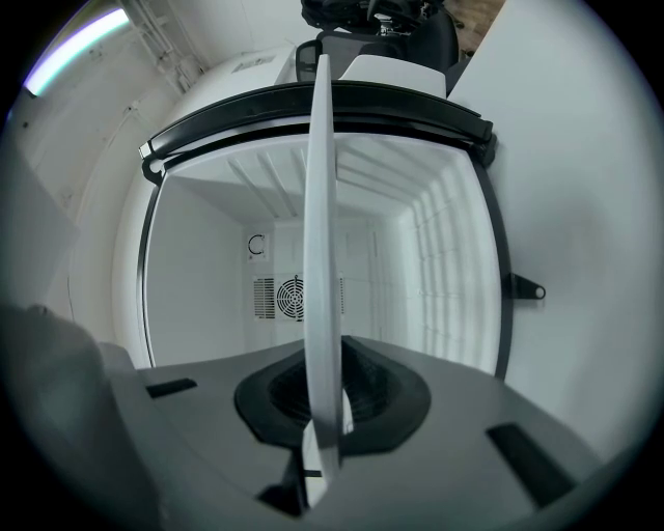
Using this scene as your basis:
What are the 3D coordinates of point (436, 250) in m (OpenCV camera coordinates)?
(0.166, -0.020, 0.236)

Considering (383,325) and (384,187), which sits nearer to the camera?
(384,187)

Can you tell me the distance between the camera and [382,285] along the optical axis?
331mm

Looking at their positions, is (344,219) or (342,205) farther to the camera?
(344,219)

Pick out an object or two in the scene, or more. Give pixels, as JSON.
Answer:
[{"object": "shelf", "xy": [320, 206]}]

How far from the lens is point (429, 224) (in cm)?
24.8

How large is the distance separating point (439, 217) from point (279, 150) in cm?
24.5

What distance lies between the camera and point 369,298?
328mm

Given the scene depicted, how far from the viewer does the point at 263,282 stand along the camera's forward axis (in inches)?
12.95

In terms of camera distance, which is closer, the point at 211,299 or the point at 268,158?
the point at 268,158

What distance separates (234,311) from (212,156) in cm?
28.9

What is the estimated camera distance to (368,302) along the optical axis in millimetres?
327

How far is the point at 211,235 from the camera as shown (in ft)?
0.775

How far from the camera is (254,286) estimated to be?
0.328 metres

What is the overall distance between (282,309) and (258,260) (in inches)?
4.80

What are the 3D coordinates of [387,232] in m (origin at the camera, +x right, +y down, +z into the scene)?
(0.116, -0.067, 0.343)

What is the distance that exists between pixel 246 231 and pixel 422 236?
382 mm

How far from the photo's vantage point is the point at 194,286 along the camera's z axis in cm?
19.7
